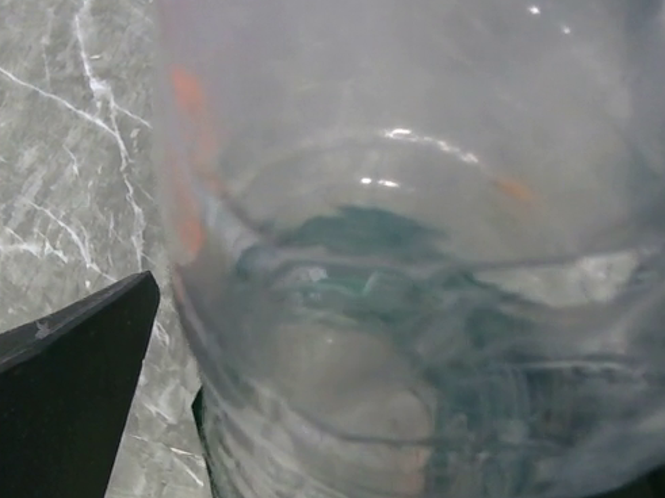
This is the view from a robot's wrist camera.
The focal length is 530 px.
Does the spot at pixel (111, 30) sit beyond the 90 cm mark from the camera? -> No
What's the range from the camera to the spot at pixel (145, 84)? -> Around 41.4 cm
Tell me the distance between the camera and the spot at pixel (48, 348). -> Around 9.3 cm
Estimate the real-world distance between the spot at pixel (48, 348) and the spot at pixel (197, 471). -> Around 24.5 cm
the spot at pixel (197, 471) further from lens than the spot at pixel (176, 179) -> No
What is the distance between the camera and the spot at pixel (109, 123)? -> Around 39.6 cm
distance from camera to the spot at pixel (33, 91)? -> Around 40.0 cm
